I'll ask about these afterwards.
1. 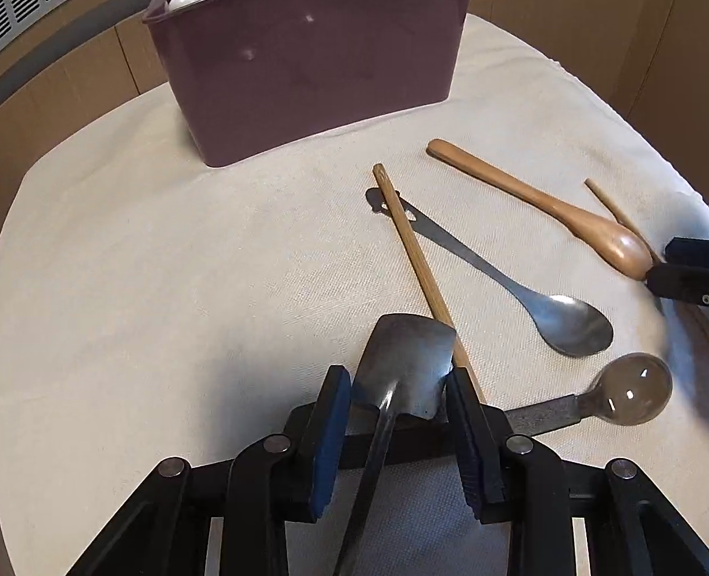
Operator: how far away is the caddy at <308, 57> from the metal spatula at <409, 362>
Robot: 0.160 m.
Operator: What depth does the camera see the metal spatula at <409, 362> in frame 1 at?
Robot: 0.124 m.
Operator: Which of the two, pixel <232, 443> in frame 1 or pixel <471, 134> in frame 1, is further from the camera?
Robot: Pixel <471, 134> in frame 1.
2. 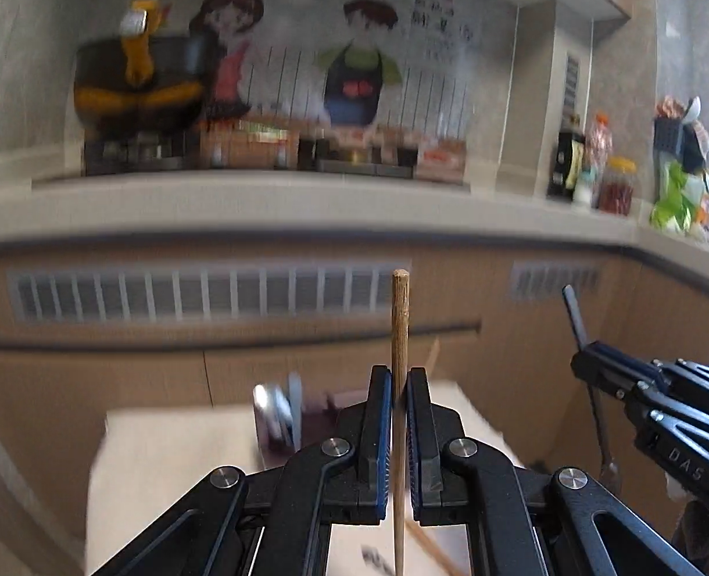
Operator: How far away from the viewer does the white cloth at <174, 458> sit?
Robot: 0.382 m.
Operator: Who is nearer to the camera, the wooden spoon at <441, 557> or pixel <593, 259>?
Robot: The wooden spoon at <441, 557>.
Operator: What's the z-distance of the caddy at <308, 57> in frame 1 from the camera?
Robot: 0.161 m.
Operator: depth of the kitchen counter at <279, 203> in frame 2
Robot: 0.385 m.
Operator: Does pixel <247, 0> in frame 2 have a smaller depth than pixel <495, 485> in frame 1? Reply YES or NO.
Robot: NO.
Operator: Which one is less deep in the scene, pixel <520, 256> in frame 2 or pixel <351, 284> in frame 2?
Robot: Pixel <351, 284> in frame 2.
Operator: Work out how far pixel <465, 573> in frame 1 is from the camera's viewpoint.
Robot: 0.092 m.
